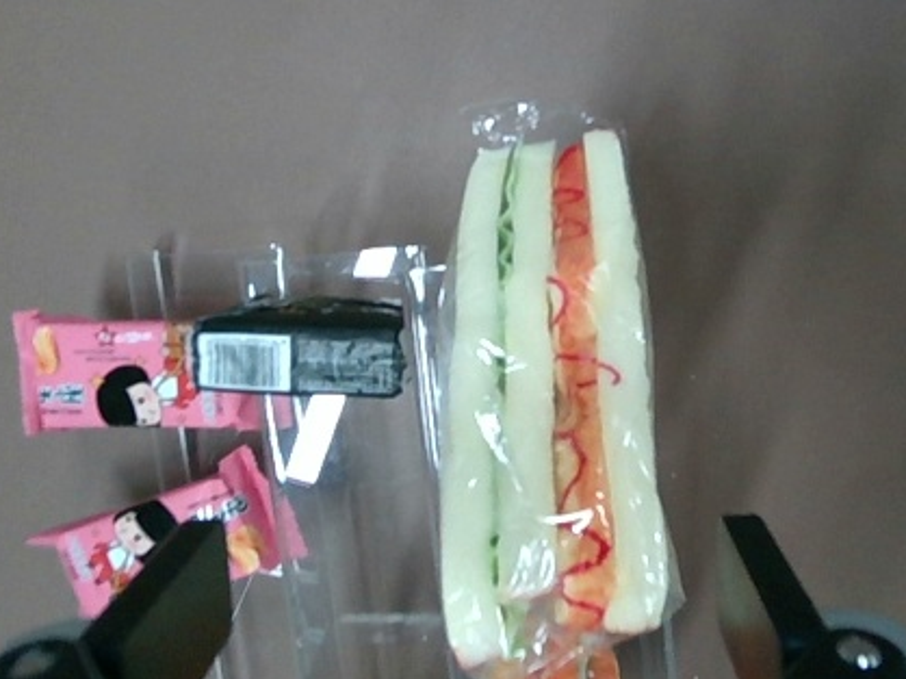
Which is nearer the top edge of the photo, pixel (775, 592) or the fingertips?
the fingertips
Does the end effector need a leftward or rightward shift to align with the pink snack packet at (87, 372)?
left
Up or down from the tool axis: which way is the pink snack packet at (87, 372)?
down
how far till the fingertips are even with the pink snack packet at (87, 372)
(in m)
0.214
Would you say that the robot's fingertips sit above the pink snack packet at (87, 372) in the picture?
no
